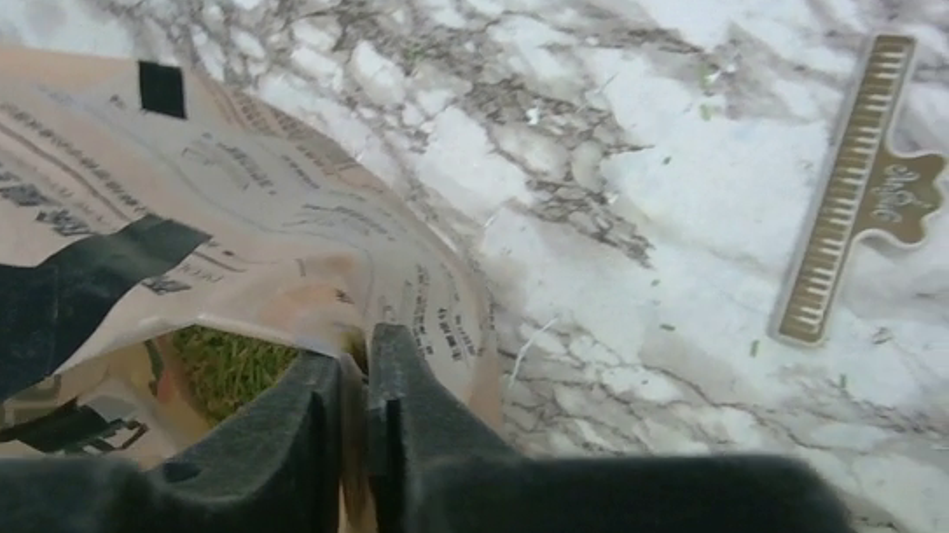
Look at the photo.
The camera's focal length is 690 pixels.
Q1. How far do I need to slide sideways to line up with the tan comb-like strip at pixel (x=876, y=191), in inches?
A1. right 8.7 in

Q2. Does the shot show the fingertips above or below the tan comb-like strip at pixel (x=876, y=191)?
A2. below

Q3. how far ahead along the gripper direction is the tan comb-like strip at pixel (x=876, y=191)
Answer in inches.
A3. 4.9 in

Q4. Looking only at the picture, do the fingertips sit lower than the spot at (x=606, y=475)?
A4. no

